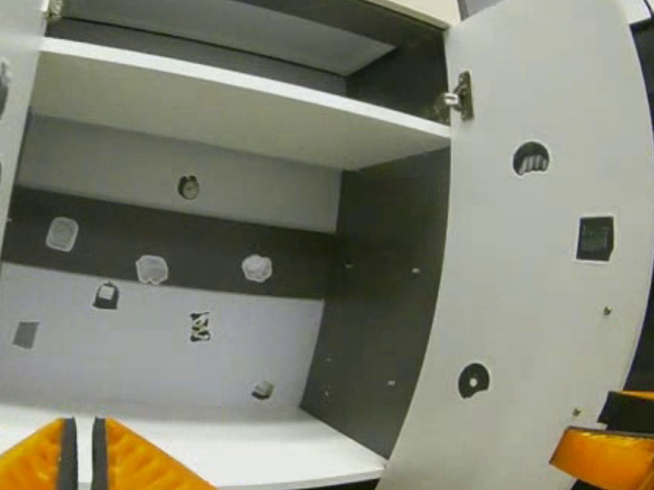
[request] As seen in the photo, which lies farther from the camera: the surface at (426, 10) or the surface at (314, 262)?
[reply] I think the surface at (314, 262).
[request] As seen in the photo, which lies farther from the camera: the surface at (415, 286) or the surface at (336, 245)?
[reply] I think the surface at (336, 245).
[request] As seen in the photo, which lies farther from the camera: the surface at (211, 262) or the surface at (397, 362)?
[reply] I think the surface at (211, 262).
[request] i need the depth for the surface at (152, 344)
I need it in meters.
[reply] 0.592 metres.
[request] How long would a straight line from the surface at (336, 245) to the surface at (415, 286) be? I need it in meters.
[reply] Best guess: 0.181 metres.
[request] In three-dimensional space, how far apart are the surface at (426, 10) and the surface at (152, 344)? I need it in meters.
[reply] My estimate is 0.543 metres.
